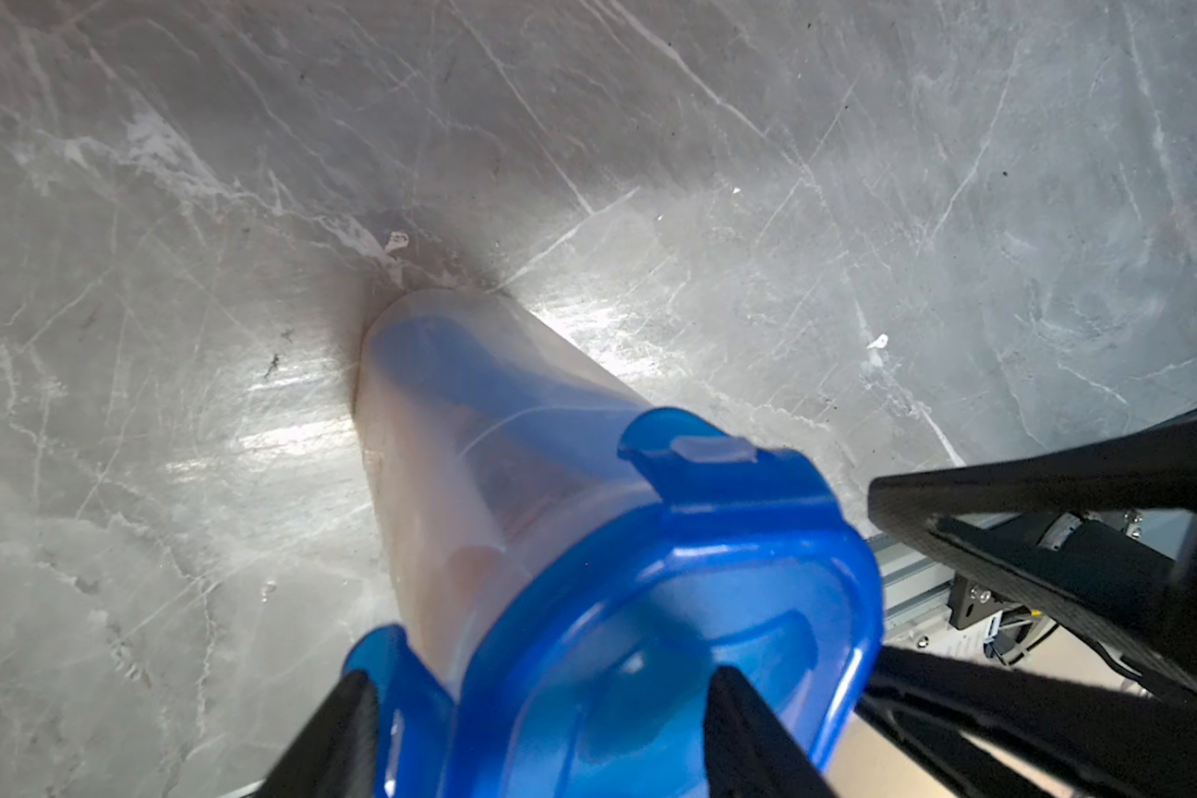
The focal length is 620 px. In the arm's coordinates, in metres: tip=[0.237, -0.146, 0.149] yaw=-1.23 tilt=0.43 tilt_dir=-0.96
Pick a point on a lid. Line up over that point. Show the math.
Lid: pixel (686, 574)
Spot straight below the gripper: (545, 702)
Gap right in the picture ≈ 0.016 m
Gap up in the picture ≈ 0.024 m
Picture right, in the arm's axes = (cos(yaw), sin(yaw)) = (cos(-1.23), sin(-1.23)) = (0.334, -0.942)
Picture up, in the arm's axes = (-sin(yaw), cos(yaw)) = (0.942, 0.334)
Move = gap right × picture right + gap up × picture up = 0.016 × (0.334, -0.942) + 0.024 × (0.942, 0.334) = (0.028, -0.007) m
Target = tip + move = (0.237, -0.146) + (0.028, -0.007) = (0.265, -0.153) m
Distance to move = √(0.028² + (-0.007)²) = 0.029 m
Lined up to begin with (within 0.02 m)? 0.029 ≥ 0.02, so no
